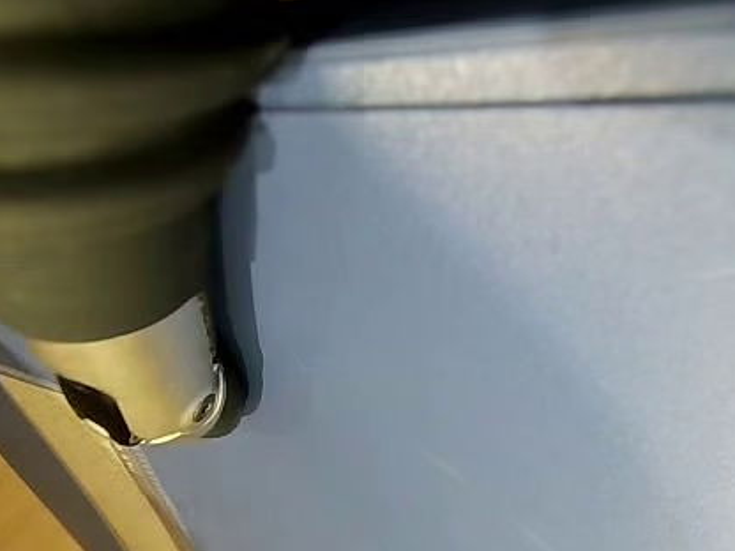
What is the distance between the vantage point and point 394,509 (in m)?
0.13

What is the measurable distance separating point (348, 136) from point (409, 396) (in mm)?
51

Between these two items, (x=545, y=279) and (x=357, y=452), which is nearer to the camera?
(x=545, y=279)

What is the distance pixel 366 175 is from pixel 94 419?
92mm

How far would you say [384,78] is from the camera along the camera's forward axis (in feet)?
0.20

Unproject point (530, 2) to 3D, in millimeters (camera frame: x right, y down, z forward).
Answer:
(15, -25, 51)

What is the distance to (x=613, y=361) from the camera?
0.219ft

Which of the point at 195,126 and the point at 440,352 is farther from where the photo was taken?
the point at 440,352

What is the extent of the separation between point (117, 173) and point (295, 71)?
0.02m

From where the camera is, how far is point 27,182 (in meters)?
0.06

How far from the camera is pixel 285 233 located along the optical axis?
8.8 centimetres

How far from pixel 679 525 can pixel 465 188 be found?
5.5cm

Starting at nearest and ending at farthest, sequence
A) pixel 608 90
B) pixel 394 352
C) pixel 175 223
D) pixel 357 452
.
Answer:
pixel 608 90 → pixel 175 223 → pixel 394 352 → pixel 357 452

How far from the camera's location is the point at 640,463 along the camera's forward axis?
0.07 meters

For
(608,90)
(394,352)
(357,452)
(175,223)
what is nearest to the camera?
(608,90)

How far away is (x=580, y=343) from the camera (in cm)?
6.8

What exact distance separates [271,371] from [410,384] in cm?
3.6

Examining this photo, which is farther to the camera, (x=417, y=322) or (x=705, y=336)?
(x=417, y=322)

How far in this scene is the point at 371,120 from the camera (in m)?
0.06

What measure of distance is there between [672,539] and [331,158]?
71 millimetres

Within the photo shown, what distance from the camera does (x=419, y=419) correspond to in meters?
0.10

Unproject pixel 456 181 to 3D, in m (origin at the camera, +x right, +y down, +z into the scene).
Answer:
(0.010, -0.011, 0.063)

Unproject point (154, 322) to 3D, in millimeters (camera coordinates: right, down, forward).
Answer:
(-33, 7, 85)
